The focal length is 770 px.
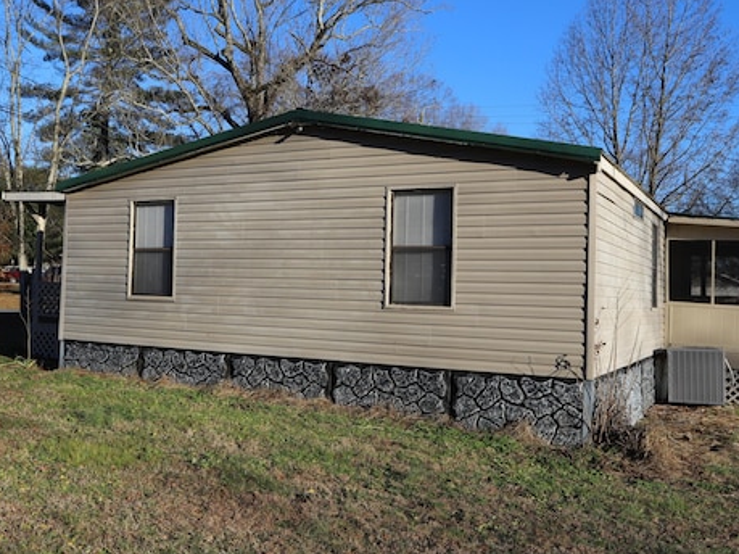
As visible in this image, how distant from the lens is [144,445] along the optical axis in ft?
22.0

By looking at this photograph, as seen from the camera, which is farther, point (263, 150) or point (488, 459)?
point (263, 150)

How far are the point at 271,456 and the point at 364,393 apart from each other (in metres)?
2.51

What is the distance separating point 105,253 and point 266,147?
3.03 meters

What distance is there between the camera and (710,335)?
12.0 metres

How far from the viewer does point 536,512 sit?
5456 mm

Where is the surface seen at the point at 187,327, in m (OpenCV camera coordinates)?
(-2.40, 0.67, 10.05)

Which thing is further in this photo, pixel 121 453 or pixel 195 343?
pixel 195 343

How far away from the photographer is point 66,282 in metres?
11.0

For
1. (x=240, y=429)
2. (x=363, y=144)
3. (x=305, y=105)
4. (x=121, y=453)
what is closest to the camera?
(x=121, y=453)

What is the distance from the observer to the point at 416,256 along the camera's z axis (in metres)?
8.67

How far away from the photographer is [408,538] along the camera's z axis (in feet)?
15.7

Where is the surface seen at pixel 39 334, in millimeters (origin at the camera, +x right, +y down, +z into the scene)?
(-5617, 976, 12804)

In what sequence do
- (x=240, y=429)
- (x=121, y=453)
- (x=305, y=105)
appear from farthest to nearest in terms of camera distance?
(x=305, y=105), (x=240, y=429), (x=121, y=453)

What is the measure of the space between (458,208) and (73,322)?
604 cm

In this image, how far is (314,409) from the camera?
8.75 metres

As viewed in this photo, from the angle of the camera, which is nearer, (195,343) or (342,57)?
(195,343)

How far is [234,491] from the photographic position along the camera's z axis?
18.0ft

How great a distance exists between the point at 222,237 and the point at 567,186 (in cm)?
436

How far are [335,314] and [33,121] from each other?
19850 millimetres

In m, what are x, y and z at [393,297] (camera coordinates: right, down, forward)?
(0.27, 0.23, 8.77)

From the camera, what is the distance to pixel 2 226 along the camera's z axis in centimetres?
2664

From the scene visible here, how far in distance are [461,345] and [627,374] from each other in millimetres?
2396
